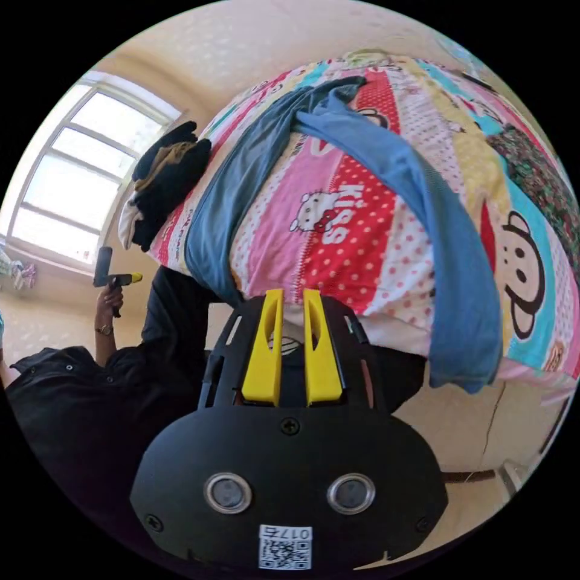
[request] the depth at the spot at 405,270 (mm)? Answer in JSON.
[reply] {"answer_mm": 157}
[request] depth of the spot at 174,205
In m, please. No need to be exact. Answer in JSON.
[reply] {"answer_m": 0.52}
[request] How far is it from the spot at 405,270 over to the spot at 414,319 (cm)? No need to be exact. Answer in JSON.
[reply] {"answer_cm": 5}
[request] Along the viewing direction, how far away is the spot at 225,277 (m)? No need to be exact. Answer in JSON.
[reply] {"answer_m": 0.31}
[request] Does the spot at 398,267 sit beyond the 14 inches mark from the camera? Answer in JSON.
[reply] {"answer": false}
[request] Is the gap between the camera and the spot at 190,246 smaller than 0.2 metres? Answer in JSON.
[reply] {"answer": false}
